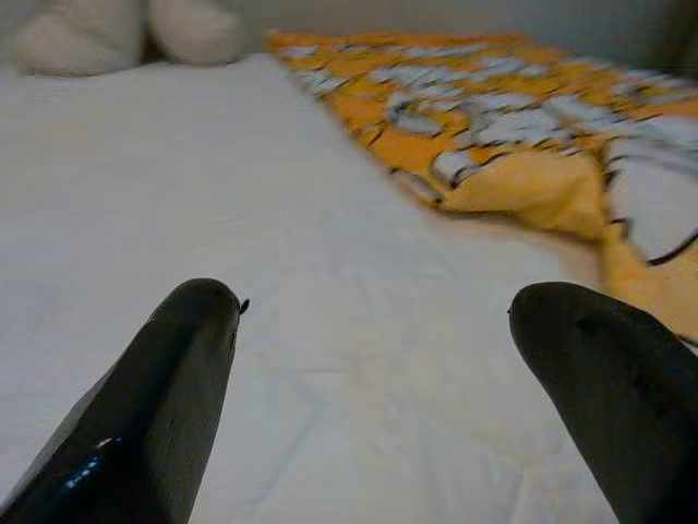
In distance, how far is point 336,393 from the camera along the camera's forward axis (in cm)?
28.9

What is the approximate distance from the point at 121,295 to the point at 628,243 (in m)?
0.415

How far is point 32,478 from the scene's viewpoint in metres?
0.054

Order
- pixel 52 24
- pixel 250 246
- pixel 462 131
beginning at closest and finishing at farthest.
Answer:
1. pixel 250 246
2. pixel 462 131
3. pixel 52 24

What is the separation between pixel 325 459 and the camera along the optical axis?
0.256 meters

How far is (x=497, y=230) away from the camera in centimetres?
43.7

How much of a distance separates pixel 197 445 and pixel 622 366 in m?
0.070

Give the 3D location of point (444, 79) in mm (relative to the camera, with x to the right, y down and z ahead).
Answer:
(202, -374, 912)

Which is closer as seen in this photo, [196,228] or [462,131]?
[196,228]

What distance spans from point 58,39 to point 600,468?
3.847ft

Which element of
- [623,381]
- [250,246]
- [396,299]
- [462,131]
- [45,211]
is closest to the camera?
[623,381]

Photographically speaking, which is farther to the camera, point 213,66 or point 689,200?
point 213,66

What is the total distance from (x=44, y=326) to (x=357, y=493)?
26.3 cm

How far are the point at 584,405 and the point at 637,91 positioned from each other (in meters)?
0.993

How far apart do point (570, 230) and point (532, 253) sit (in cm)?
4.9

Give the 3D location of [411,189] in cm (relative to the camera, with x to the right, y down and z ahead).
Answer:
(7.4, -8.1, 50.4)

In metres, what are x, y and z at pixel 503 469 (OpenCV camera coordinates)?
(0.091, 0.121, 0.258)

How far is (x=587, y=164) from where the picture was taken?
42.8cm

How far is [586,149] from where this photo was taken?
1.550 feet

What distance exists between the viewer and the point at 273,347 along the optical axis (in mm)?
320

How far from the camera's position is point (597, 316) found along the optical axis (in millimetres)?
76

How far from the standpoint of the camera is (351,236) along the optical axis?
1.423 feet

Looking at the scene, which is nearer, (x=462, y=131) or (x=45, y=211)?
(x=45, y=211)
